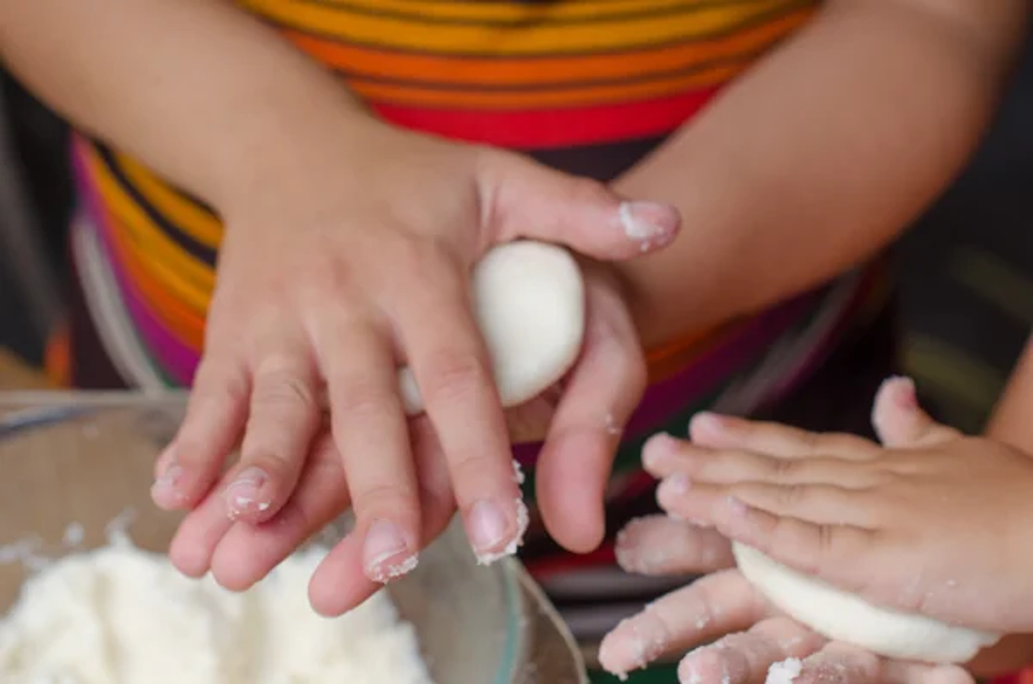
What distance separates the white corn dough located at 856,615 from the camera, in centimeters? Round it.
Roughly 49 centimeters from the viewpoint.
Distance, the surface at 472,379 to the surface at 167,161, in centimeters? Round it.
~15 centimeters
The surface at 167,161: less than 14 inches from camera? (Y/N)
N
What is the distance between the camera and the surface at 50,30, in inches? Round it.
Roughly 23 inches.
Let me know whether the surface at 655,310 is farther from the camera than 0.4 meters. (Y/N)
Y
